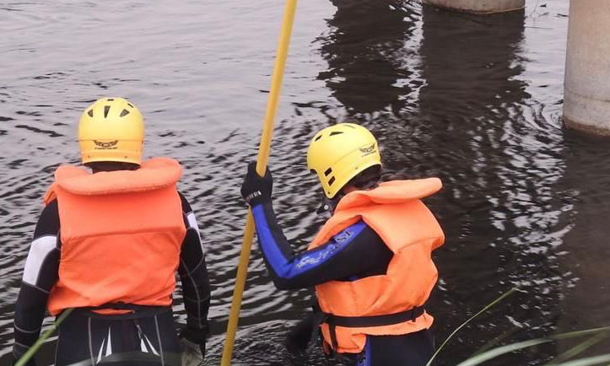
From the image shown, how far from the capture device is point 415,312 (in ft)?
16.9

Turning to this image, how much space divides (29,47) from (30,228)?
545 centimetres

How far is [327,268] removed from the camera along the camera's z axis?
4.95 meters

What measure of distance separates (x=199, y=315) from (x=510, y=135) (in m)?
6.13

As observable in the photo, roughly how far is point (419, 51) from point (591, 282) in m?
6.55

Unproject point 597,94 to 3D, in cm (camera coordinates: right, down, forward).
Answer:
(266, -80, 1068)

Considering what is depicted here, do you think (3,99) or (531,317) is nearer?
(531,317)

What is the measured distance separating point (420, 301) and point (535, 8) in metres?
11.6

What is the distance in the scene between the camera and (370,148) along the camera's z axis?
5085 millimetres

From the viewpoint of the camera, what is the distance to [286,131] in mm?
11034

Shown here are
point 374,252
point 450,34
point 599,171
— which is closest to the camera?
point 374,252

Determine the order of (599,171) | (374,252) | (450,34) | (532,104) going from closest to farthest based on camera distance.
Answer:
(374,252) → (599,171) → (532,104) → (450,34)

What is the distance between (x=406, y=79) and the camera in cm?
1276

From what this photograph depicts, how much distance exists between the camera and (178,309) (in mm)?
7344

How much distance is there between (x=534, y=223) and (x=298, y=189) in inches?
76.3

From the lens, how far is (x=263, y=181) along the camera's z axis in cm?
524

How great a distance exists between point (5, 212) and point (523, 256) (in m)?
3.93

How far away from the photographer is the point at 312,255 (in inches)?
197

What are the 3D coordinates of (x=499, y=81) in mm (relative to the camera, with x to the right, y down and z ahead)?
(2099, -1099, 12667)

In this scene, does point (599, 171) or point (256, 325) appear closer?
point (256, 325)

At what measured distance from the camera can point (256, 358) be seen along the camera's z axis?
6.61 meters

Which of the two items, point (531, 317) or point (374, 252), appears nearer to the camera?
point (374, 252)

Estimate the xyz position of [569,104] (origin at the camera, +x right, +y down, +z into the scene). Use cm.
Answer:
(249, -74, 1107)
